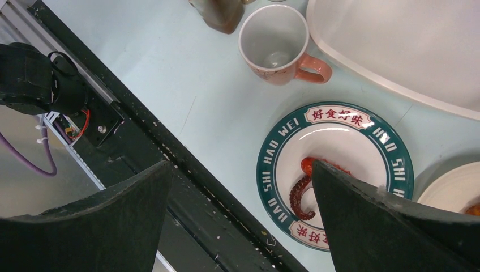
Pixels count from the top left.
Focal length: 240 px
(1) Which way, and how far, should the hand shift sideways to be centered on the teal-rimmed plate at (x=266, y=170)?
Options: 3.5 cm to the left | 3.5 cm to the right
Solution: 3.5 cm to the right
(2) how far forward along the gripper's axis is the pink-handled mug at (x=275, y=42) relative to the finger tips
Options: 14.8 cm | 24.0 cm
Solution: 24.0 cm
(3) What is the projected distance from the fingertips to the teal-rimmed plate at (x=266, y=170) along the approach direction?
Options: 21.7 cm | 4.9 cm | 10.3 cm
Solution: 10.3 cm
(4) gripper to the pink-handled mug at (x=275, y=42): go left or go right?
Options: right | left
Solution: right
